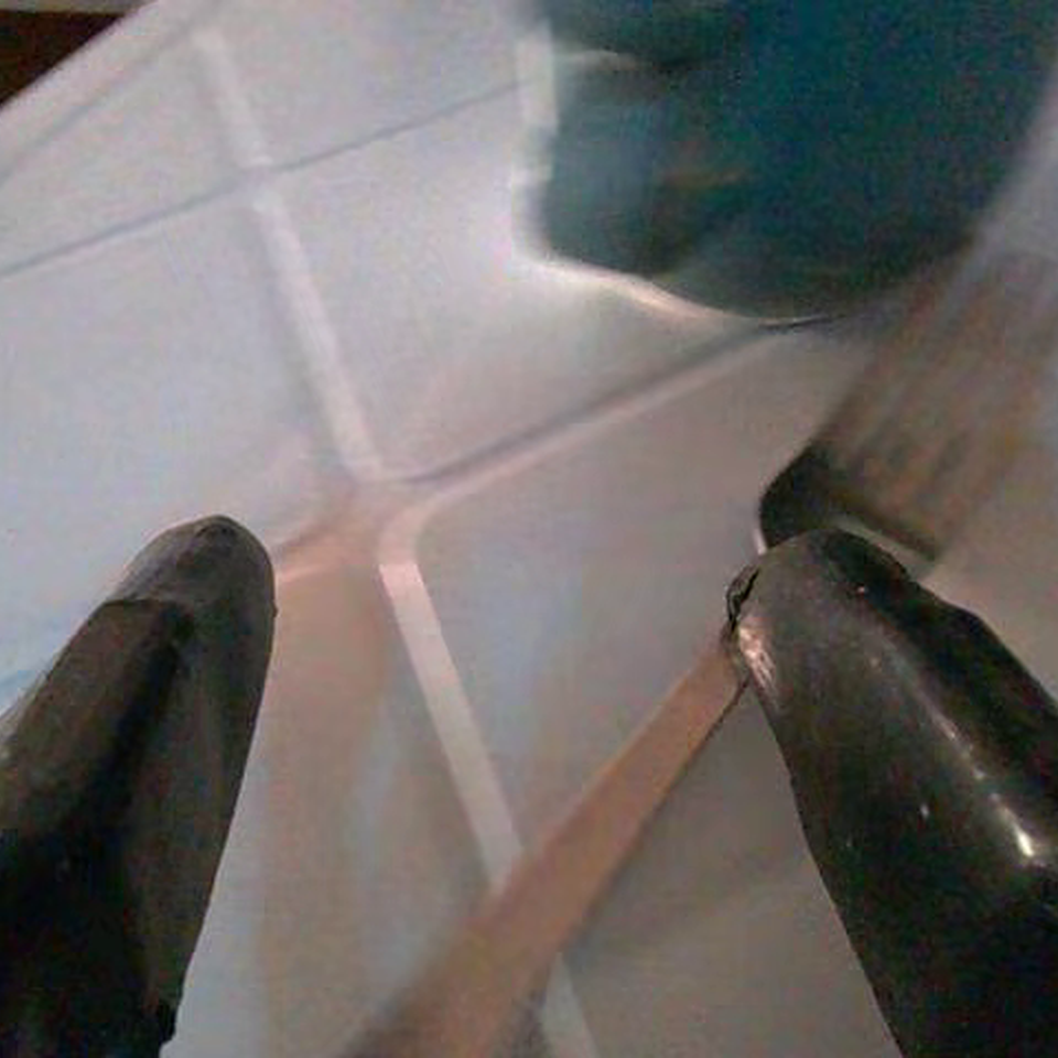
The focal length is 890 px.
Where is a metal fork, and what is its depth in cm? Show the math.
Location: (922, 430)
Edges: (870, 368), (1002, 470)
Span in pixels = √((1002 - 870)² + (470 - 368)²) = 167 px
True span ≈ 2.3 cm
Distance = focal length × true span / span in pixels = 890 × 2.3 / 167 = 12.3 cm
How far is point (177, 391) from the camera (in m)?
0.150
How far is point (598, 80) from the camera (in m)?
0.109
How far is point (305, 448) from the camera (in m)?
0.138
